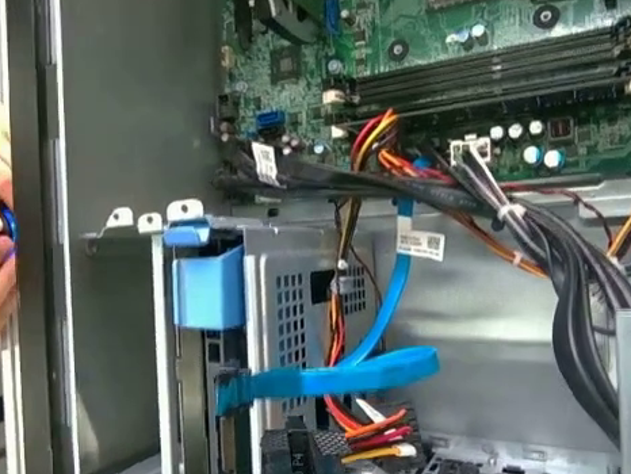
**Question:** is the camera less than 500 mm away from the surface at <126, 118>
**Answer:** Yes

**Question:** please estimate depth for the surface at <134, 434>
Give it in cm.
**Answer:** 25.9 cm

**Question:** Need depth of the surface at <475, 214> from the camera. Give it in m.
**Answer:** 0.241 m

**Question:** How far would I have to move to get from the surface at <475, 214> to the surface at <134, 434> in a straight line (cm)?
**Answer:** 19.3 cm

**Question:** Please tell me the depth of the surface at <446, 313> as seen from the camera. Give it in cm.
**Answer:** 31.5 cm

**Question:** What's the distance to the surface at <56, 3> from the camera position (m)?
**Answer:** 0.218 m

